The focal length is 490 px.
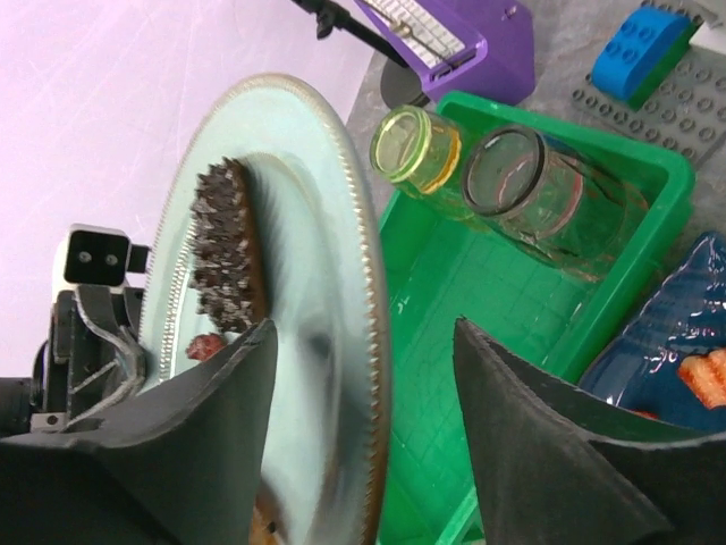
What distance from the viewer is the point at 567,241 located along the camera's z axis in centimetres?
32.2

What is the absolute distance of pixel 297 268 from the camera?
155mm

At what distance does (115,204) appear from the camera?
651 millimetres

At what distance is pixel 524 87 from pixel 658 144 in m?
0.147

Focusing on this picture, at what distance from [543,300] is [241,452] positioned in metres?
0.347

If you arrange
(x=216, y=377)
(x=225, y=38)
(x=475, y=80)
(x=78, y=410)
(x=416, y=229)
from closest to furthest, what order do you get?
(x=216, y=377), (x=78, y=410), (x=475, y=80), (x=416, y=229), (x=225, y=38)

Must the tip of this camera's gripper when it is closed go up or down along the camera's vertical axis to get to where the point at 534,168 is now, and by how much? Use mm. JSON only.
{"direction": "up", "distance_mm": 78}

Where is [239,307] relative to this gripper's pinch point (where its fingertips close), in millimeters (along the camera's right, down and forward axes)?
(-43, -6, 21)

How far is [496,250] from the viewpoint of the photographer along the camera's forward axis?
0.454m

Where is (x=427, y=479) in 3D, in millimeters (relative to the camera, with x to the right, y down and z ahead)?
(60, 194, 456)

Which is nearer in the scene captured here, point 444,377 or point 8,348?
point 444,377

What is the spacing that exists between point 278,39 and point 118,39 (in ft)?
0.681

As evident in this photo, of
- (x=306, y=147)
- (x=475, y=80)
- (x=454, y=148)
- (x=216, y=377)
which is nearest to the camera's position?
(x=216, y=377)

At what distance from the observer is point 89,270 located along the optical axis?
36.2cm

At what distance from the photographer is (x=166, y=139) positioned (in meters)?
0.658

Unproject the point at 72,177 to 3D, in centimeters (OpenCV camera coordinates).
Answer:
(-36.5, -11.9, 61.5)

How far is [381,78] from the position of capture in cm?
63.5

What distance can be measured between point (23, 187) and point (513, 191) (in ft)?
1.918

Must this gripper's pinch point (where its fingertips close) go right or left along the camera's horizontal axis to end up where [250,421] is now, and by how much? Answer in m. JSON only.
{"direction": "left", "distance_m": 0.026}

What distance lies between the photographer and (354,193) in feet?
0.397

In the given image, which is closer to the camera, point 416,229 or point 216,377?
point 216,377

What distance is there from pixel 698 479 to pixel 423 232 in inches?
18.80

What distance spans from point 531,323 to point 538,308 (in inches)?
0.54

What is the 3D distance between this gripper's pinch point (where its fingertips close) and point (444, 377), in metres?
0.338

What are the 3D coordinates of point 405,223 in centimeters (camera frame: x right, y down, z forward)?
(4.4, -5.0, 50.1)

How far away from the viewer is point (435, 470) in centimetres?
45.1

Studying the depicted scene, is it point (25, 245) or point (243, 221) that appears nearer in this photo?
point (243, 221)
